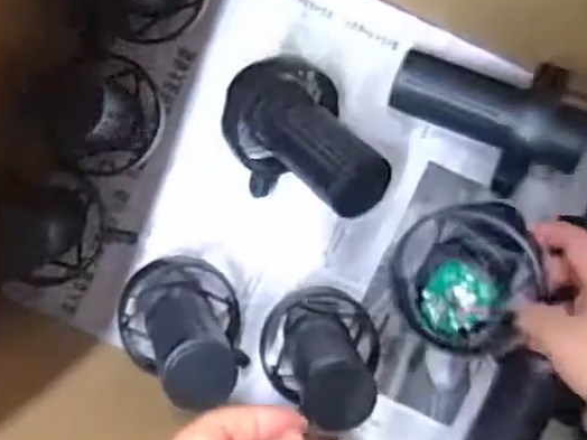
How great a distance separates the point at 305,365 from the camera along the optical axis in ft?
2.008

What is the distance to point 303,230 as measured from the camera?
2.425 feet

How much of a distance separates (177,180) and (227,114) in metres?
0.097

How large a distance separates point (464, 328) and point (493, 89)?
246 mm

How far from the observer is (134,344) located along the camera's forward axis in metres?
0.683

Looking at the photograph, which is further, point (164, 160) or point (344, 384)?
point (164, 160)

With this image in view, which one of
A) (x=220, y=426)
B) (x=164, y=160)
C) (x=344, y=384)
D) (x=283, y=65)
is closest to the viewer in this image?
(x=220, y=426)

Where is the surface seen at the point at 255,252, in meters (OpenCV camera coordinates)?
(-0.034, 0.029, 0.742)

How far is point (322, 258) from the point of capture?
73.7 centimetres

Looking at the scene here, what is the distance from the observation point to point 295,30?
712mm

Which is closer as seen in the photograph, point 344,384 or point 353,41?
point 344,384

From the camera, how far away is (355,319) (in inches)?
28.53

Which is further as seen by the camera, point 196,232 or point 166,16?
point 196,232

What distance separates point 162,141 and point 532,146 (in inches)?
12.34

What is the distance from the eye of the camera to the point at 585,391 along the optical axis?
1.471 ft

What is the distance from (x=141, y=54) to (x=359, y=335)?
31.0 cm

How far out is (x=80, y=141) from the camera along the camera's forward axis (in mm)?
669

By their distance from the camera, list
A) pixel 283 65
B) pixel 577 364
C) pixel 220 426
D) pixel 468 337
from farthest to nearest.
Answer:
pixel 283 65
pixel 468 337
pixel 577 364
pixel 220 426

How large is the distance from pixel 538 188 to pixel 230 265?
28.5 cm

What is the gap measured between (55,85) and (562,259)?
15.90 inches

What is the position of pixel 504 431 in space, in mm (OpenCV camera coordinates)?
(176, 177, 691)

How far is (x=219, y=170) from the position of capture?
734 millimetres

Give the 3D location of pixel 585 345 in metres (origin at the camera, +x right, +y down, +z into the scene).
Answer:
(0.163, 0.070, 0.460)
